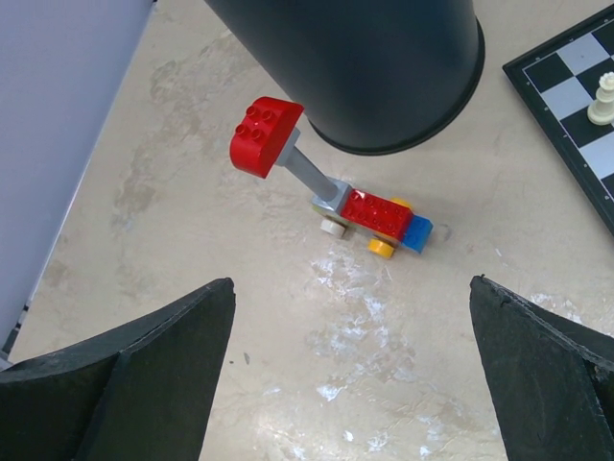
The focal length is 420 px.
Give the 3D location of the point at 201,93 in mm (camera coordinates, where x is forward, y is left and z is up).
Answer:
(666, 160, 211)

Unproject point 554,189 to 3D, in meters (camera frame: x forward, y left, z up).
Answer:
(0.382, -0.241, 0.040)

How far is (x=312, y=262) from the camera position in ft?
1.605

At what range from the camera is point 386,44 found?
0.340m

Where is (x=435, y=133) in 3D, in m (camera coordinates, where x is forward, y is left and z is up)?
(0.456, -0.144, 0.109)

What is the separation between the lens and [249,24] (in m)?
0.333

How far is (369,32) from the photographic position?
0.326 m

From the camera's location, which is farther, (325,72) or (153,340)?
(325,72)

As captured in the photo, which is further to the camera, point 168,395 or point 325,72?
point 325,72

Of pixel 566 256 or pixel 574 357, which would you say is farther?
pixel 566 256

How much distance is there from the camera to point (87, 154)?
0.791 metres

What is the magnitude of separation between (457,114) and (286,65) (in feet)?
0.654

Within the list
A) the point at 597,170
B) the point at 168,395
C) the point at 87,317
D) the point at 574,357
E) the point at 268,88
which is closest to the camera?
the point at 574,357

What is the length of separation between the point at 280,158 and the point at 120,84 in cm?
62.2

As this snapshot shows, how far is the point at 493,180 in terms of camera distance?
413 millimetres

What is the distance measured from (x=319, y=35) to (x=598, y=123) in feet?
0.871

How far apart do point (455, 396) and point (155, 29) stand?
76.9cm

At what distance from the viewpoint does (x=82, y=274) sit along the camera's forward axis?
0.678 m

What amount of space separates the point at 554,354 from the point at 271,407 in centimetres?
42.8

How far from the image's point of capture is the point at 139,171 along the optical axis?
68.3 cm

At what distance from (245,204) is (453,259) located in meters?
0.282

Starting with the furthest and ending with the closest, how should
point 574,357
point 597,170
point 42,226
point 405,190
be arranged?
point 42,226 > point 405,190 > point 597,170 > point 574,357

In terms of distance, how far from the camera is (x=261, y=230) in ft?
1.763
